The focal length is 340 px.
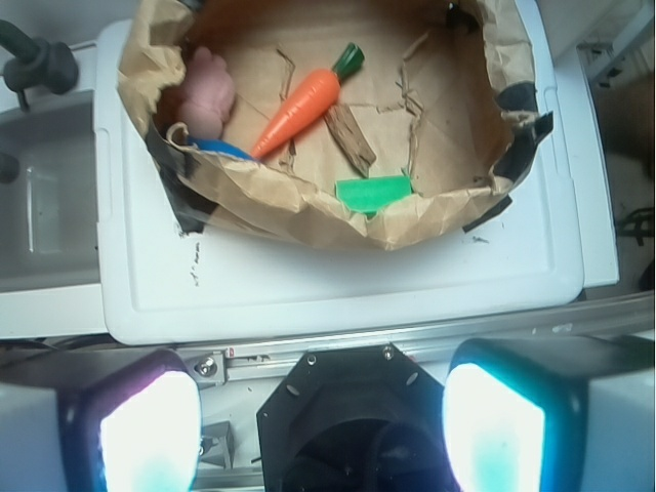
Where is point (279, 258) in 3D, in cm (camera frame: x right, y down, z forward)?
(-2.7, 0.7, 28.6)

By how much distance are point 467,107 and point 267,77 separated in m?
0.173

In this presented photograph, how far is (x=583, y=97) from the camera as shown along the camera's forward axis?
0.285 meters

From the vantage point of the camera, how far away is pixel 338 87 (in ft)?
0.904

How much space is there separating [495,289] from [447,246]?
0.180 feet

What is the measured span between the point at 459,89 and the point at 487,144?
2.19 inches

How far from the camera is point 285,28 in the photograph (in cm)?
28.6

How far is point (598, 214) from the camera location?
0.280 m

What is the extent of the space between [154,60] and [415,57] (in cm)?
20.9

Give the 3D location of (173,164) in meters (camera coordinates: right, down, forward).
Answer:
(-0.076, -0.048, 0.184)

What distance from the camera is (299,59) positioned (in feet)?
0.946

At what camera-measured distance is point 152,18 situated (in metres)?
0.193

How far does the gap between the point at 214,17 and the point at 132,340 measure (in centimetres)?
28.8

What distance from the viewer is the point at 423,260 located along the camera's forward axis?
0.930 ft

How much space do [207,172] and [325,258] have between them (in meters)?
0.133

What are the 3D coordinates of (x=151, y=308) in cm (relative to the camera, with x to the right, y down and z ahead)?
(-13.8, 4.9, 28.7)

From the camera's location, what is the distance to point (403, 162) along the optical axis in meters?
0.282

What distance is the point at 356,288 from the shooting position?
0.931 feet
